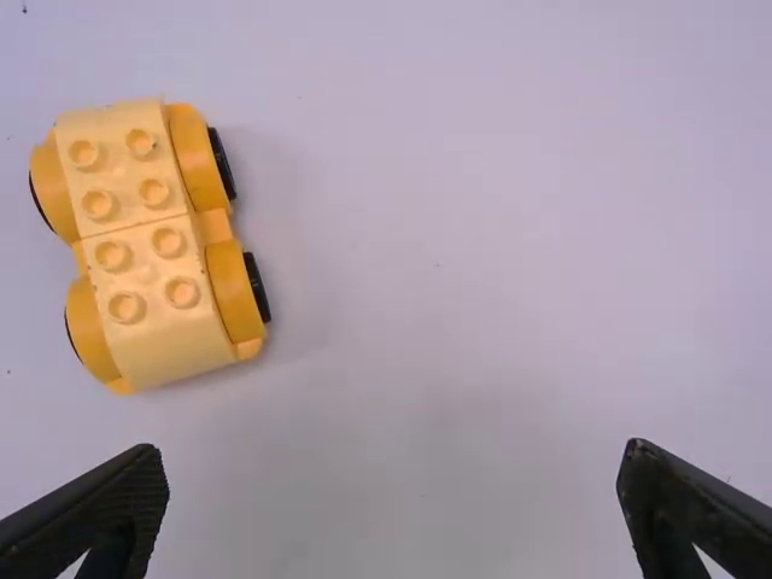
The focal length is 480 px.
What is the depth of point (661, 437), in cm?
20.5
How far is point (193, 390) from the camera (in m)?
0.174
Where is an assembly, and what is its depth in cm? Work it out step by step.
Position in the image: (151, 241)
Endpoints: (107, 106), (184, 378)
Size in the image = sqrt((184 - 107)^2 + (378 - 106)^2) = 283 px
Physical size: about 8.8 cm
Distance = focal length * physical size / size in the image = 480 * 8.8 / 283 = 14.9 cm
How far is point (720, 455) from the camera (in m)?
0.209
